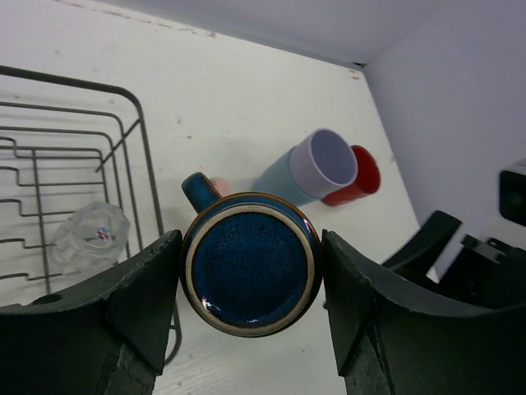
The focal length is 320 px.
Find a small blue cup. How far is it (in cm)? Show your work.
Location: (251, 254)
Endpoints: (249, 337), (252, 193)
Apparent size = sqrt((252 - 249)^2 + (337 - 193)^2) = 144 px
Actual size ≈ 5.7 cm
Depth = focal length * actual size / apparent size = 320 * 5.7 / 144 = 12.7 cm
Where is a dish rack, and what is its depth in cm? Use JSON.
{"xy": [70, 151], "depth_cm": 36.2}
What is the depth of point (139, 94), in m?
0.437
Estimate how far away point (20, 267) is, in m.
0.303
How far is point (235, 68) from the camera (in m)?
0.565
